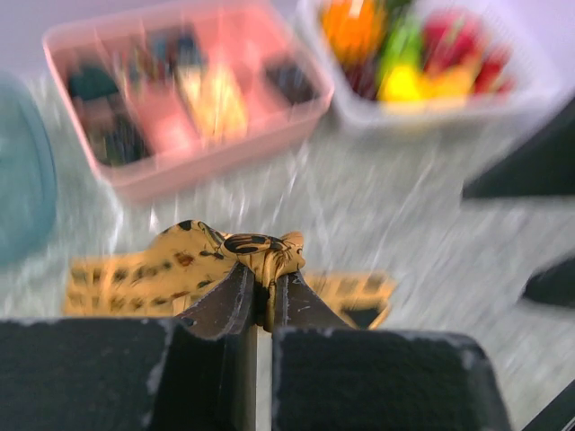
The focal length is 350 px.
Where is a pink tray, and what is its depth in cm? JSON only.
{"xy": [243, 35], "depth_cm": 55.8}
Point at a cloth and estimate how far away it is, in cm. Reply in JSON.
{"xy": [156, 282], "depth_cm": 37.0}
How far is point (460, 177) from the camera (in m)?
0.533
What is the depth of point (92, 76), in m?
0.426
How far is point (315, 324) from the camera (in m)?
0.075
